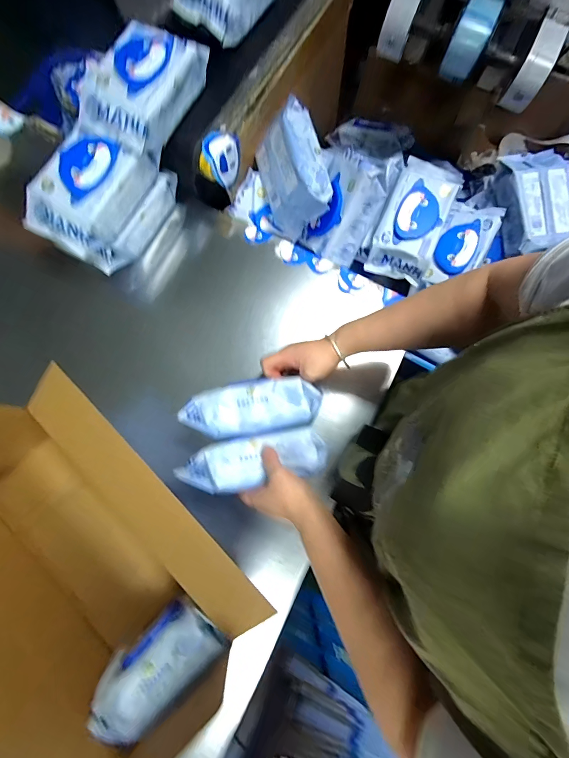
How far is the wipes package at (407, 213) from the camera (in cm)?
62.0
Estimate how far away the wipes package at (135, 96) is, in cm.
54.0
